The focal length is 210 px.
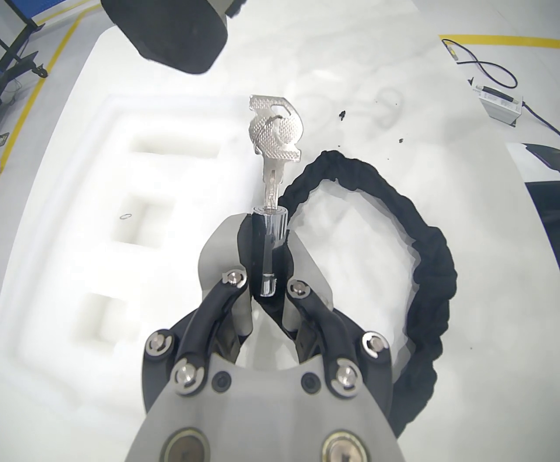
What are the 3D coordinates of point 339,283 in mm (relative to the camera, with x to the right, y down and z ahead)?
(64, 42, 184)

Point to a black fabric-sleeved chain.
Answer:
[435, 265]

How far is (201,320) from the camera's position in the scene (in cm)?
7.7

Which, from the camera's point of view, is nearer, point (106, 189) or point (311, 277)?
point (311, 277)

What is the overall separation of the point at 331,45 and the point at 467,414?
45.0 centimetres

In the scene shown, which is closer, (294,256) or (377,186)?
(294,256)

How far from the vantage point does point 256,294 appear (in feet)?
0.390

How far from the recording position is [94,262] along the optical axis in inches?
7.10

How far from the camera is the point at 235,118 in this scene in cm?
21.6

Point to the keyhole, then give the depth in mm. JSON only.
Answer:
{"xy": [270, 209], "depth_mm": 118}

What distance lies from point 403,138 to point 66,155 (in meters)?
0.424

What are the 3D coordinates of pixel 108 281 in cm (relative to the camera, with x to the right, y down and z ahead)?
(-13.5, 4.0, 17.3)

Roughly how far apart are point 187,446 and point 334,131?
27.8 cm

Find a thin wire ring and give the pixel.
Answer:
(267, 123)

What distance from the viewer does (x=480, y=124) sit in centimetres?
23.0

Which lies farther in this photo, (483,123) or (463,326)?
(483,123)

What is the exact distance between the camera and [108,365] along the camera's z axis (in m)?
0.150

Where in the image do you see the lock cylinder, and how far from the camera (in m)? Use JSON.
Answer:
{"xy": [269, 245], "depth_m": 0.115}

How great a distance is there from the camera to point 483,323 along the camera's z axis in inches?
6.40

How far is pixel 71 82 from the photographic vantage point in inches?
54.13

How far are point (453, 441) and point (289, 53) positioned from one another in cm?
46.3
